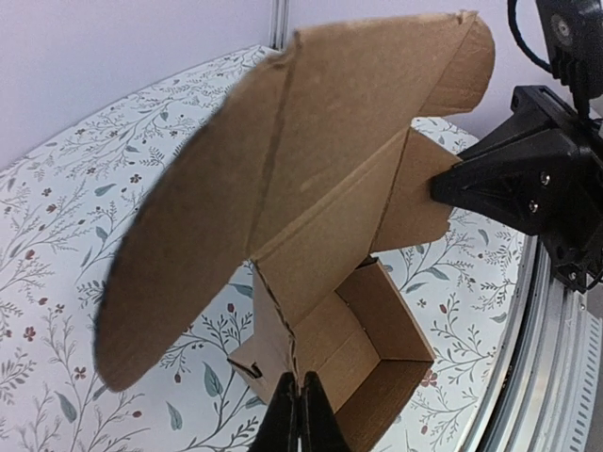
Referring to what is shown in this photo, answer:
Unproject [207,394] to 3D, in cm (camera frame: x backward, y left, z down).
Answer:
(-23.4, 7.6, 14.4)

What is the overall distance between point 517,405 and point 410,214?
0.253 meters

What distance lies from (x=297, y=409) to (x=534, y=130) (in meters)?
0.168

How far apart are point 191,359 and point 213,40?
65.2 cm

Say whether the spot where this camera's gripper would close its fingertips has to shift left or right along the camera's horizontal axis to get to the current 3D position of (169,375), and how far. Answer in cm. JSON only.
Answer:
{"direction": "left", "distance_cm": 11.2}

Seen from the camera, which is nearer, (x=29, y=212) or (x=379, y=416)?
(x=379, y=416)

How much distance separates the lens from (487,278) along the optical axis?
1.106 ft

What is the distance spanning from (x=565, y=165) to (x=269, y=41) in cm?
81.6

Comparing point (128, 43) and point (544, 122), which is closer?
point (544, 122)

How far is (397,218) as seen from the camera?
0.179 metres

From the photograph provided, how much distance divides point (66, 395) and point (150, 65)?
0.574 meters

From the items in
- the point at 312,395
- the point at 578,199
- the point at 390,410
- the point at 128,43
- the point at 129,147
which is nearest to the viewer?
the point at 312,395

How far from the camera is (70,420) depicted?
7.63 inches

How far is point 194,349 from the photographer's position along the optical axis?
25.9cm

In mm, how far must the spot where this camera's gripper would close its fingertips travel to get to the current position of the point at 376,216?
101

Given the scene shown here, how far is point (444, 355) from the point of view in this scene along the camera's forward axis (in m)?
0.273

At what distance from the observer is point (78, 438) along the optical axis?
7.31 inches

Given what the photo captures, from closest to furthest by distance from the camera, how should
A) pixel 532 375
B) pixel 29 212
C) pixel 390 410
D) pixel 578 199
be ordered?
pixel 578 199 < pixel 390 410 < pixel 532 375 < pixel 29 212

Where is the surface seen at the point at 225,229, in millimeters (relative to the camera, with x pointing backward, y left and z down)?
(-66, 15, 2)

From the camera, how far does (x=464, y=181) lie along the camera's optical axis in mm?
149

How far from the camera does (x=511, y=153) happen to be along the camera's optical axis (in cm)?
13.3

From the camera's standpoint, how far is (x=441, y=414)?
23.5cm

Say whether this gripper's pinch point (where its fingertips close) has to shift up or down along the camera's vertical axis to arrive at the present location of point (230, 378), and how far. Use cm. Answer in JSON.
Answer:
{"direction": "down", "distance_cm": 8.0}

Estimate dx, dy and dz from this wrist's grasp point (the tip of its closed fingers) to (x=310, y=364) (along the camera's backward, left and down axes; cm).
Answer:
(-12.0, -0.8, 4.9)

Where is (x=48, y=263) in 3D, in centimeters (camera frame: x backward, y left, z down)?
(-28.9, 28.7, 4.8)

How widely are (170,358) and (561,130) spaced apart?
1.064 feet

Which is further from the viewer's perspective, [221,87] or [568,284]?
[221,87]
